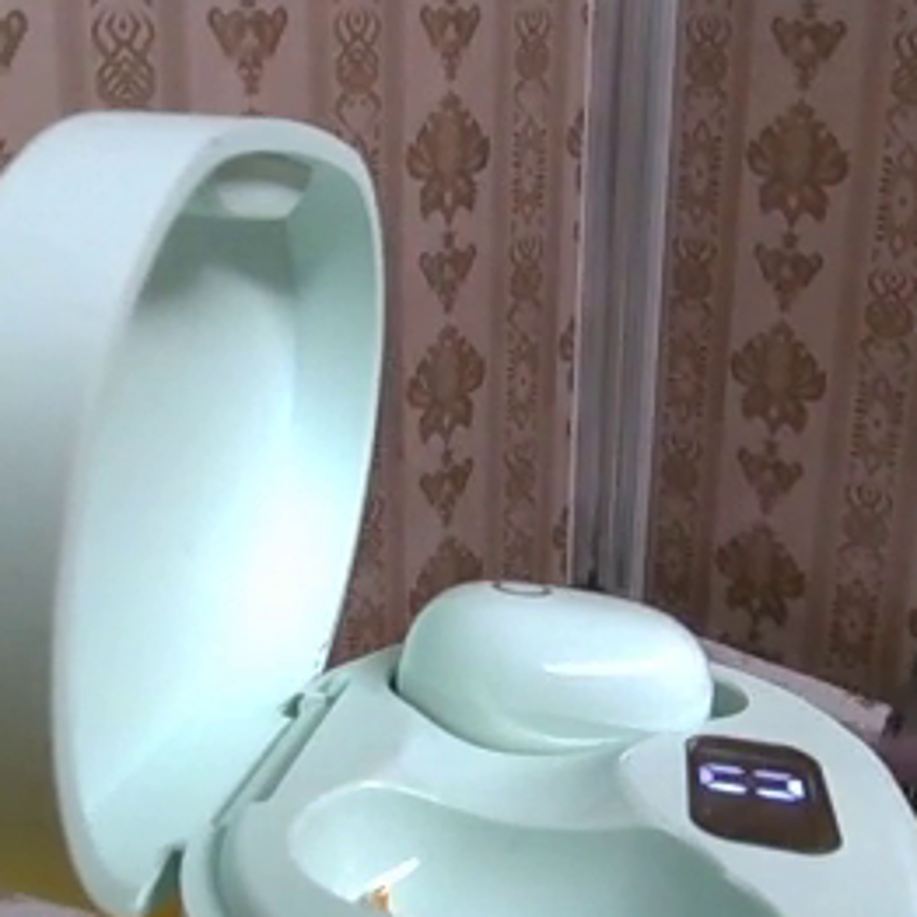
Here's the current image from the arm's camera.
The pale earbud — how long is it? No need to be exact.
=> 2cm
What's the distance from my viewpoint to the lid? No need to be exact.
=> 8cm
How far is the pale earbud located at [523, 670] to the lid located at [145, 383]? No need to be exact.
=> 3cm
